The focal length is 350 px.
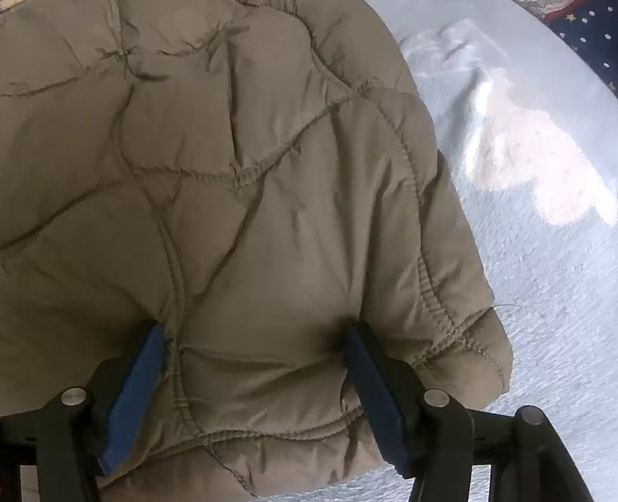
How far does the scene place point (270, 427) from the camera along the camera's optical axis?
0.101m

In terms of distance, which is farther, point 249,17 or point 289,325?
point 249,17

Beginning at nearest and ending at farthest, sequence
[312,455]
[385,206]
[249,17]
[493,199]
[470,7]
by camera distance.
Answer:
[312,455] → [385,206] → [249,17] → [493,199] → [470,7]

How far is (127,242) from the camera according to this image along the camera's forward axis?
0.110m

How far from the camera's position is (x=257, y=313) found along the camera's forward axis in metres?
0.110

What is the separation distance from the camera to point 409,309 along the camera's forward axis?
0.378 feet

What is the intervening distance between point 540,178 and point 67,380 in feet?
0.844

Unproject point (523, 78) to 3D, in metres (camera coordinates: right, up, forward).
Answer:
(0.185, 0.136, 0.227)

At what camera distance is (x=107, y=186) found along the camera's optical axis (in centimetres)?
11.3

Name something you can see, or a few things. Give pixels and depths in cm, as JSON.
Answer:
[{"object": "jacket", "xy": [174, 156], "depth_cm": 11.9}]

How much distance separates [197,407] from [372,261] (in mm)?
76

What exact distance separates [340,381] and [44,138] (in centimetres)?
15.0

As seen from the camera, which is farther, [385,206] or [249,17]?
[249,17]

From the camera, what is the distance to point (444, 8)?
0.951 feet

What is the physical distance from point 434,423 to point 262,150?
10.3 centimetres

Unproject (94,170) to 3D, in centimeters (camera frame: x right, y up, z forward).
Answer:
(-8.1, 3.1, 11.4)

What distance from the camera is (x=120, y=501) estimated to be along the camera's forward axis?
0.283ft

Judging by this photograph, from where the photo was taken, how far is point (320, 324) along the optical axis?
114mm
